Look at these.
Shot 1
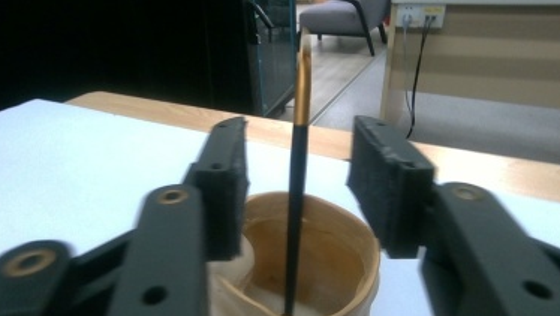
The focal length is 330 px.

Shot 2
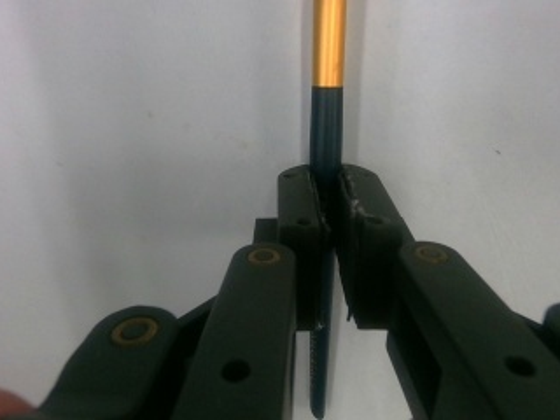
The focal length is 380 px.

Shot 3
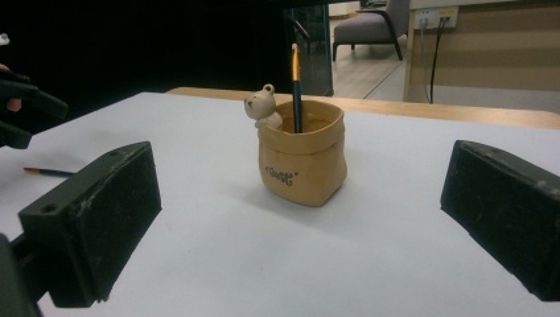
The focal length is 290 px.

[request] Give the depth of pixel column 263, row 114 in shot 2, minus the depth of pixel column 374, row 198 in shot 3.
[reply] -0.159 metres
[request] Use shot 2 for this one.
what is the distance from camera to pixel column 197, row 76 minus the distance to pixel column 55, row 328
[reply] about -0.030 metres
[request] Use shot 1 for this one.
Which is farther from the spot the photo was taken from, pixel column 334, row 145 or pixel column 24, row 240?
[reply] pixel column 334, row 145
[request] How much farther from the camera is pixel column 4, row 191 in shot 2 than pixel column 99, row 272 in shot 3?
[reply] 0.050 metres
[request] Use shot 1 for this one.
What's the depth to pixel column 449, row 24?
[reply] about 1.221 metres
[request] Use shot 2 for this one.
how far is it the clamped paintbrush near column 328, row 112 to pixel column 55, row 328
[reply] about 0.112 metres
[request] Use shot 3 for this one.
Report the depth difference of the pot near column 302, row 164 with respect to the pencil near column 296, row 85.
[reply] about -0.037 metres
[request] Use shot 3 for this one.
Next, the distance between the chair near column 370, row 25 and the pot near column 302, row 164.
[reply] about 3.325 metres
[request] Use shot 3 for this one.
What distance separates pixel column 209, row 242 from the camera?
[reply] about 0.246 metres
